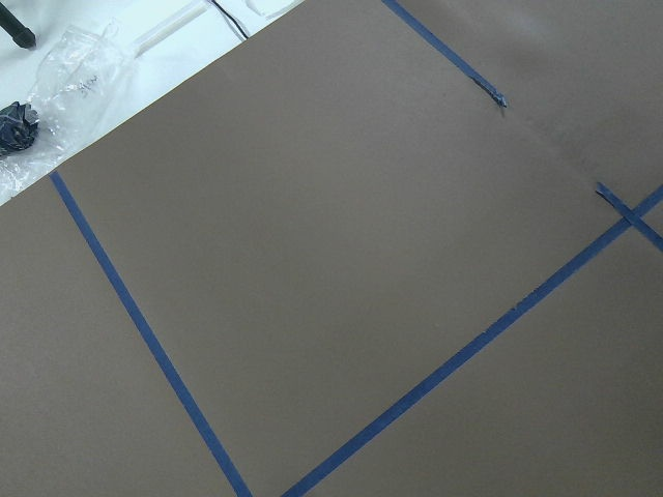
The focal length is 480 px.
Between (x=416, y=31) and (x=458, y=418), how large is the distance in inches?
15.19

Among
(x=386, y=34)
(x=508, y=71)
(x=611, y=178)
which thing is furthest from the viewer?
(x=386, y=34)

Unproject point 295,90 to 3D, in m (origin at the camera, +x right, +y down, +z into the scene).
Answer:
(-0.038, -0.167, 0.501)

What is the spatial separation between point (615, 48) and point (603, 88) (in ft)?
0.165

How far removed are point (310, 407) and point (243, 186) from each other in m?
0.217

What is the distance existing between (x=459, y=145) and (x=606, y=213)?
0.467ft

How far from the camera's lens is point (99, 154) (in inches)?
19.76

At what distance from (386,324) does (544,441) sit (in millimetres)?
149

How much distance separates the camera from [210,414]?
404mm

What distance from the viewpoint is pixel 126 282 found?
17.82 inches

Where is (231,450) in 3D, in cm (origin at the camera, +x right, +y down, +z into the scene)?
(-8.2, 16.3, 39.3)

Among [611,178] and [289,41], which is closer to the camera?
[611,178]

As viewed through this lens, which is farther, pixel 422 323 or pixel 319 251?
pixel 319 251

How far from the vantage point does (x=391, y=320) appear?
1.356 ft

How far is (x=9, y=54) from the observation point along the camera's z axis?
70.2 cm

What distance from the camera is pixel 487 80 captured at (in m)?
0.479

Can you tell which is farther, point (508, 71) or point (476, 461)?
point (508, 71)

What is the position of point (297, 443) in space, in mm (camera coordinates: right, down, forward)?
(-28, 156, 389)

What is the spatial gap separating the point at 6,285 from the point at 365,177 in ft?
1.187

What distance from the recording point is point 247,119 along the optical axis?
1.626 feet

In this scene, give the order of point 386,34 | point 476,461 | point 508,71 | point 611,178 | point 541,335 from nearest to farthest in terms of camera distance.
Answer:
point 476,461 < point 541,335 < point 611,178 < point 508,71 < point 386,34

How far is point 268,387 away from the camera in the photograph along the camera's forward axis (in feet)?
1.334

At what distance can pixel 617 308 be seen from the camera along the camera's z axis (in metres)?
0.395
